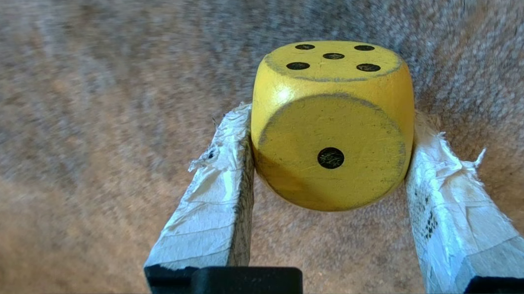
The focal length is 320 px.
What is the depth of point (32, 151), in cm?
20.8
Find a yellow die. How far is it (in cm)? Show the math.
Location: (333, 111)
Edge pixels: (251, 126), (412, 126)
Size in pixels = 412 - 251 = 161 px
Actual size ~ 5.8 cm
Depth = focal length * actual size / size in pixels = 320 * 5.8 / 161 = 11.5 cm
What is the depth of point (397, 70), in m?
0.11
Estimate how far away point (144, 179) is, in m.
0.21
